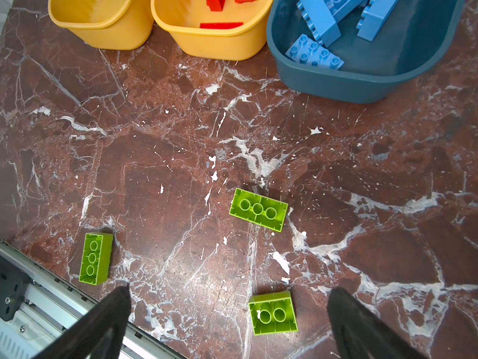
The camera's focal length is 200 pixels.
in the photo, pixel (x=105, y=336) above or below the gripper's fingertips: Below
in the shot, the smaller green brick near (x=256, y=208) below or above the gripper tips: Above
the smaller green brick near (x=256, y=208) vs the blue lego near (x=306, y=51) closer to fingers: The smaller green brick
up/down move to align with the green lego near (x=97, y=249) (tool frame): Down 0.127 m
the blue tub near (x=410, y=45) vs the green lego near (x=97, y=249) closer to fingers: The green lego
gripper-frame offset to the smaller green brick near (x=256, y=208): Right 0.039 m, down 0.051 m, forward 0.142 m
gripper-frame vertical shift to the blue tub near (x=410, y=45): Up 0.113 m
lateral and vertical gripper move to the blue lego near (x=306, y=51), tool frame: Right 0.103 m, up 0.109 m
